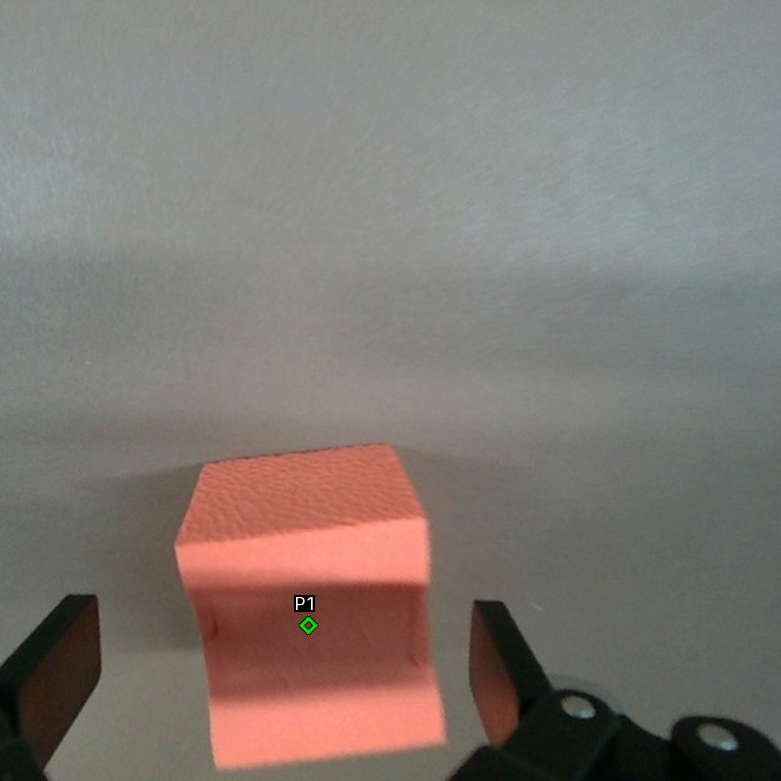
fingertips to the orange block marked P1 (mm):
21
